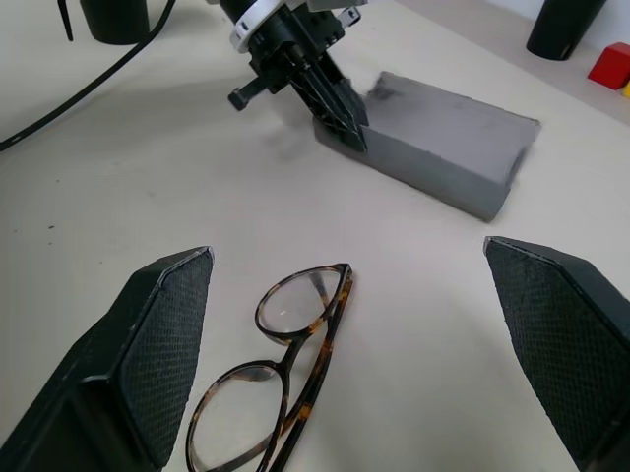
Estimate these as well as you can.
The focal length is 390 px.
(1) how far the table @ column 148, row 196 from pixel column 247, row 384
[centimetres] Round it. Return JSON.
Solution: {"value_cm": 15}
(2) how far pixel column 598, row 69 from pixel column 379, row 168
[centimetres] Round it. Return JSON.
Solution: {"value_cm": 42}
(3) how far pixel column 530, row 287 from pixel column 331, row 116
[centimetres] Round it. Return JSON.
Solution: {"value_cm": 23}
(4) how far pixel column 363, row 147 from pixel column 316, row 337
[centimetres] Round it. Return JSON.
Solution: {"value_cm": 15}
(5) how far away is pixel column 379, row 168 from the camera in this shot
[centimetres] Round it. Return JSON.
Solution: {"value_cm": 30}
(6) Looking at this photo, is pixel column 530, row 287 farther from the camera than pixel column 331, row 116? Return JSON.
Solution: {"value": false}
(7) how far behind the table @ column 148, row 196, depth-wise, is pixel column 598, row 69? [centimetres] Round it. Return JSON.
Solution: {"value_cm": 24}
